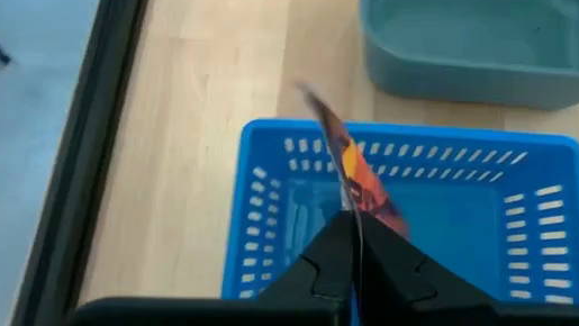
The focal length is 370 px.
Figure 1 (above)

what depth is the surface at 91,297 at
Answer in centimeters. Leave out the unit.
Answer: 21.0
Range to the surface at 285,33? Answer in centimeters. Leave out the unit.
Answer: 24.4
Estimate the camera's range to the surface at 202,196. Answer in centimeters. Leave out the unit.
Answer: 22.0
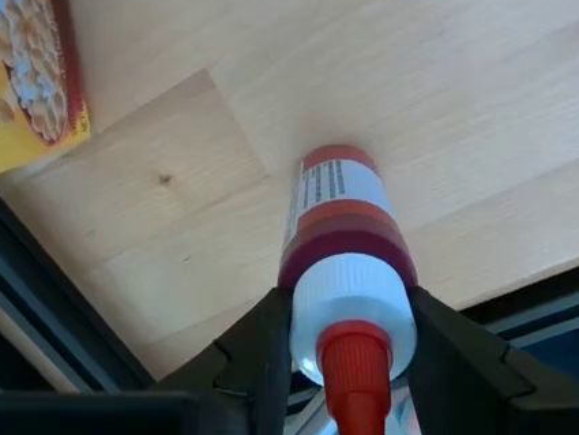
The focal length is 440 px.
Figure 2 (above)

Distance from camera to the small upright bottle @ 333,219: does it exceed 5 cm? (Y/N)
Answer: Y
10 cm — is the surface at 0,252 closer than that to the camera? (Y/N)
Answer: N
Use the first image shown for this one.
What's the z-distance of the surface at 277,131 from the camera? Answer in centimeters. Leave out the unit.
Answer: 16.8
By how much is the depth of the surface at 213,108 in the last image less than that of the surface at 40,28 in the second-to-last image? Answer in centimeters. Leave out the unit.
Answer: 113.4
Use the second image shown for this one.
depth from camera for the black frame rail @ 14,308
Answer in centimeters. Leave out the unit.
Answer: 19.3
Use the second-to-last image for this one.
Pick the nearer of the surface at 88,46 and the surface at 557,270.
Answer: surface at 557,270
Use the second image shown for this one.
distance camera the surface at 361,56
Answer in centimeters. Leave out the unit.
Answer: 15.6
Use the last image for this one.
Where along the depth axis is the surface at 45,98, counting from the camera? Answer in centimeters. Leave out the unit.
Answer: 14.7
